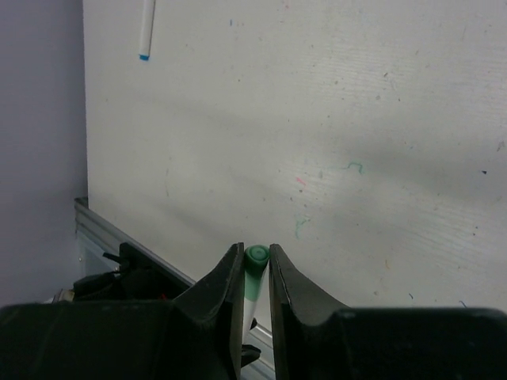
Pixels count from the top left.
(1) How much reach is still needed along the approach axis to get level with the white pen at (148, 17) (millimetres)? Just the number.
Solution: 377
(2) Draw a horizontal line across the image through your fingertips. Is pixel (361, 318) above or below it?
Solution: below
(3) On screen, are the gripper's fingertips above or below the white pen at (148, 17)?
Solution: below
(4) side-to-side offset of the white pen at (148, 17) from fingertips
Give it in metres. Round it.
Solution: left 0.15
